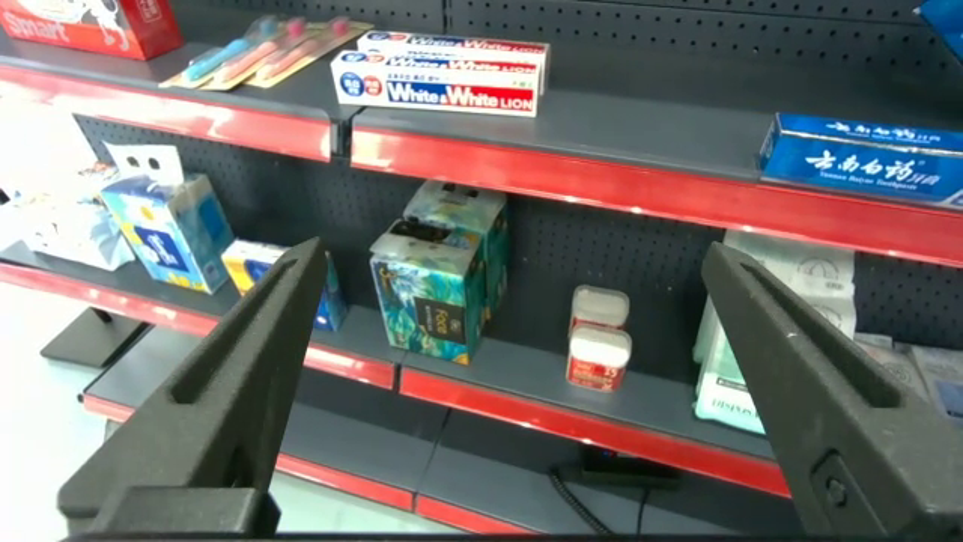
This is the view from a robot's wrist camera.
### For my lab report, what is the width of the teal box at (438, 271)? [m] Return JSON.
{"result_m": 0.144}

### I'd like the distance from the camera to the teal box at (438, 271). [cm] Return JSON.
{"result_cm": 61.9}

